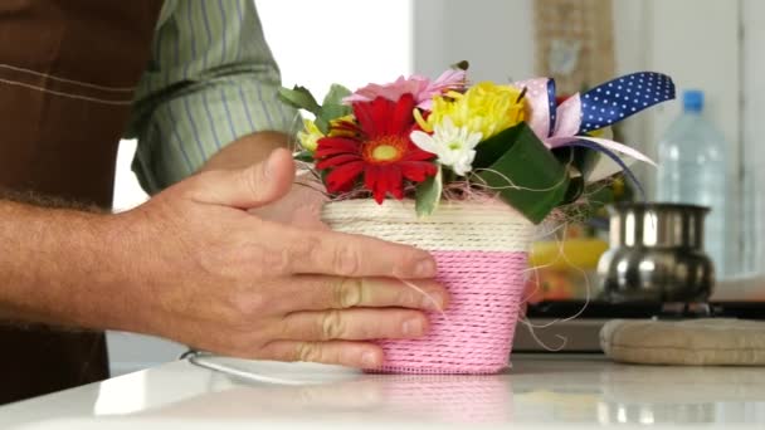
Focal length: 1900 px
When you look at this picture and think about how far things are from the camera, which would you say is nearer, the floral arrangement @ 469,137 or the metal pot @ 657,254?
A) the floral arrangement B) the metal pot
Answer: A)
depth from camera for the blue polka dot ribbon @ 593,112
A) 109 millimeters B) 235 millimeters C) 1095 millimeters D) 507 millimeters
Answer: C)
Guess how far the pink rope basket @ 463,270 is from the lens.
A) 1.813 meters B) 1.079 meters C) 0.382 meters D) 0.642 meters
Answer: B)
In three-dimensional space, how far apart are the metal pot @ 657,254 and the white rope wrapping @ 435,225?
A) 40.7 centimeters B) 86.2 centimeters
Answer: B)
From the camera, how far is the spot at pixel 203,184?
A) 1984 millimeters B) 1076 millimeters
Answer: B)
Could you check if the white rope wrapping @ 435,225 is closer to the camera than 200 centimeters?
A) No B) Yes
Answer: B)
